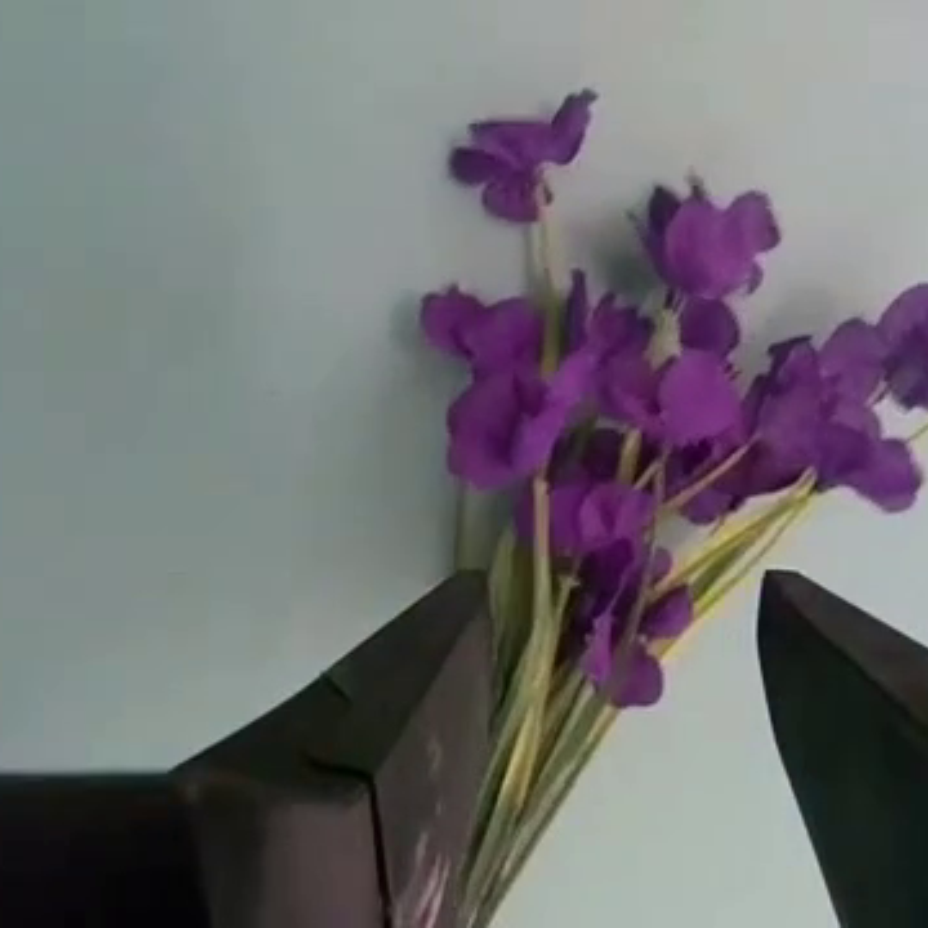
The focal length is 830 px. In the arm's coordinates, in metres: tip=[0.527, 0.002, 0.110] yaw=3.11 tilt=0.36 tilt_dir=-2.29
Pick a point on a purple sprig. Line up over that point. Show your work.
Purple sprig: at (681, 387)
Spot straight below the gripper: (527, 530)
Offset right in the picture ≈ 0.026 m
Offset up in the picture ≈ 0.029 m
Picture right, in the arm's axes = (cos(yaw), sin(yaw)) = (cos(3.11), sin(3.11)) = (-1.000, 0.032)
Picture up, in the arm's axes = (-sin(yaw), cos(yaw)) = (-0.032, -1.000)
Move = offset right * picture right + offset up * picture up = 0.026 * (-1.000, 0.032) + 0.029 * (-0.032, -1.000) = (-0.027, -0.028) m
Target = tip + move = (0.527, 0.002) + (-0.027, -0.028) = (0.500, -0.026) m
Distance to move = sqrt((-0.027)^2 + (-0.028)^2) = 0.039 m
Lined up before moving (within 0.02 m)? 0.039 >= 0.02, so no
